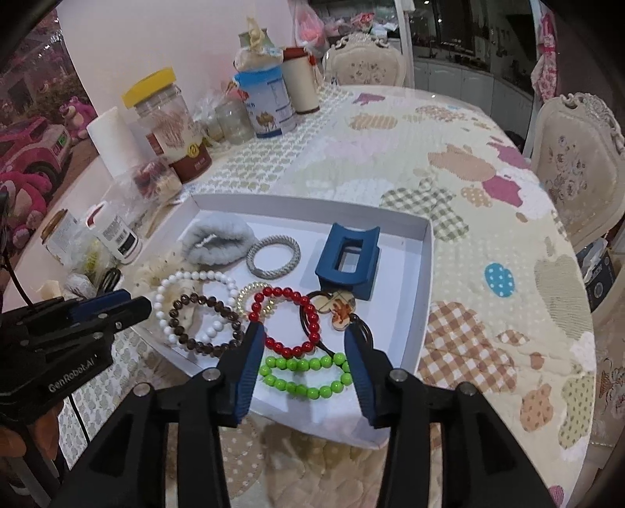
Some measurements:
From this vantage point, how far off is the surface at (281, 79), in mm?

393 mm

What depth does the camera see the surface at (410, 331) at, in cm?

17.9 cm

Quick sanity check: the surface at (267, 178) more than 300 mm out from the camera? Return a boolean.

true

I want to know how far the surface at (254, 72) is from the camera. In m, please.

0.348 m

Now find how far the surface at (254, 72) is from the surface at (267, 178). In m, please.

0.243 m

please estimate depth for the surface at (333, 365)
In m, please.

0.180 m

